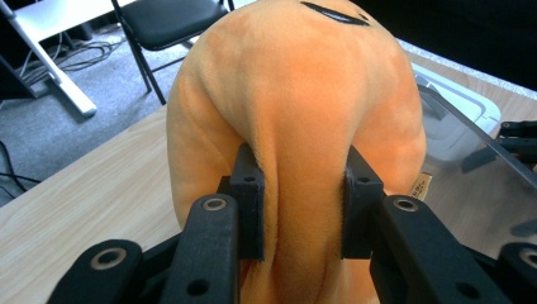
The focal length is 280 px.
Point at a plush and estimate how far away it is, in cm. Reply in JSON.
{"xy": [295, 84], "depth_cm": 8.1}
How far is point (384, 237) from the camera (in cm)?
7.1
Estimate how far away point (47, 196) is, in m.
0.380
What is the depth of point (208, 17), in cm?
104.4
